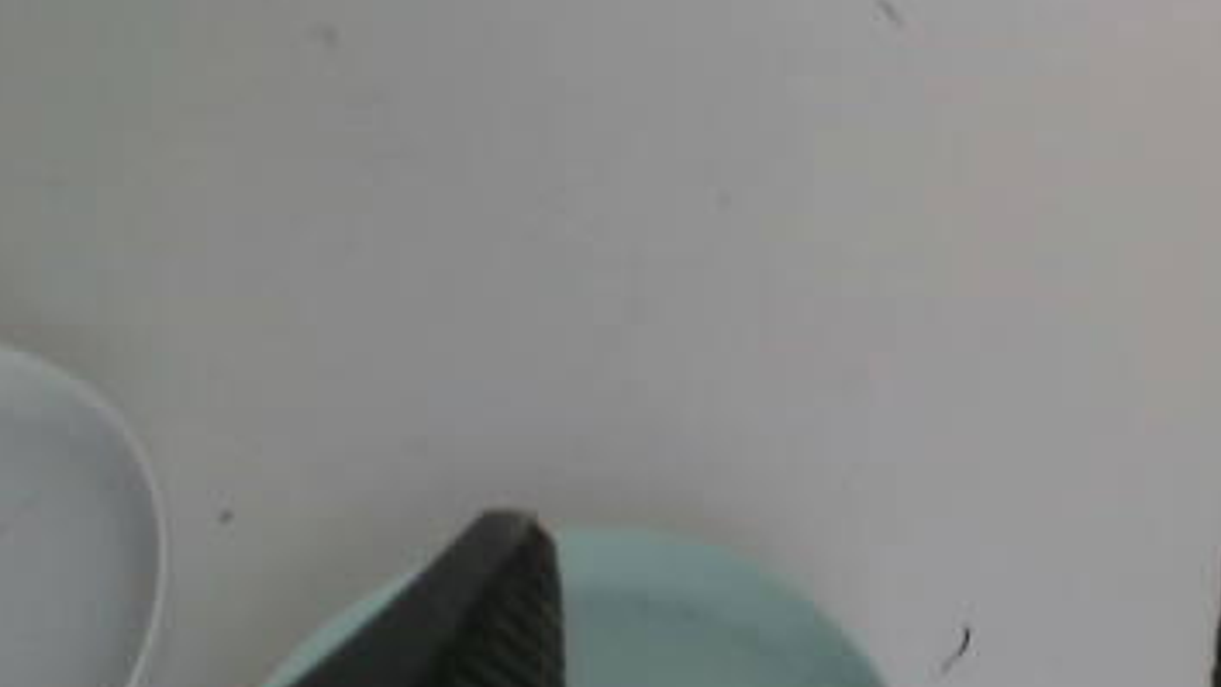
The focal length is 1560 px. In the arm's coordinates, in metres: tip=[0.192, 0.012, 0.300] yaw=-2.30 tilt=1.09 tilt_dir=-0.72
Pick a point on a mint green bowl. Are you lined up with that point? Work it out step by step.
Mint green bowl: pixel (643, 685)
Going straight down, the gripper lands: below the picture
Gap right in the picture ≈ -0.058 m
Gap up in the picture ≈ 0.134 m
Picture right, in the arm's axes = (cos(yaw), sin(yaw)) = (cos(-2.30), sin(-2.30)) = (-0.666, -0.746)
Picture up, in the arm's axes = (-sin(yaw), cos(yaw)) = (0.746, -0.666)
Move = gap right · picture right + gap up · picture up = -0.058 · (-0.666, -0.746) + 0.134 · (0.746, -0.666) = (0.139, -0.046) m
Goal = tip + move = (0.192, 0.012) + (0.139, -0.046) = (0.331, -0.034) m
Length of the move = √(0.139² + (-0.046)²) = 0.146 m
Lined up (within 0.02 m)? 0.146 ≥ 0.02, so no
